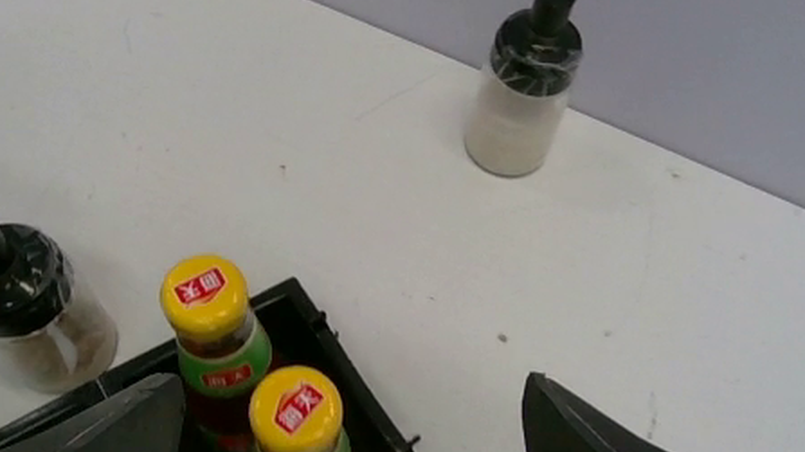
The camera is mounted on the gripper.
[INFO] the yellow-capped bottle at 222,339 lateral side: left
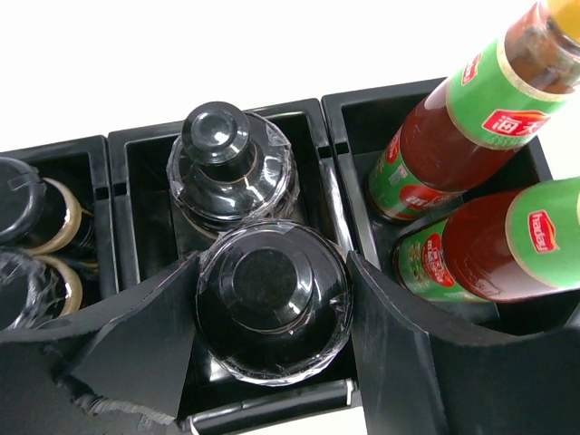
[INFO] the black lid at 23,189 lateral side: left
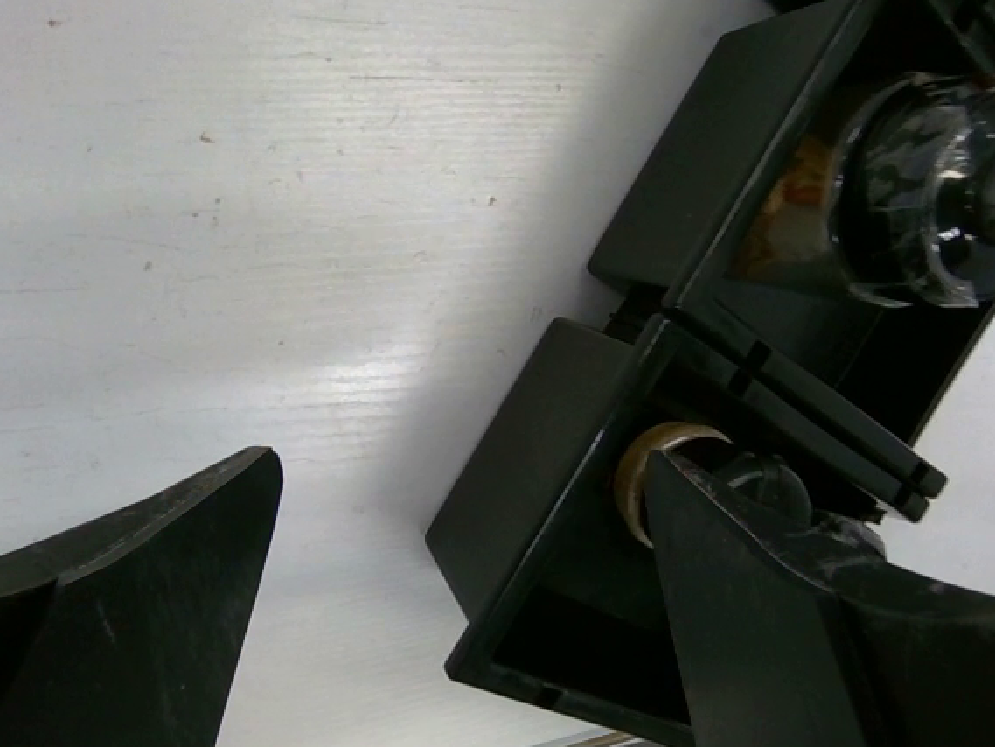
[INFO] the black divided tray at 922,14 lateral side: right
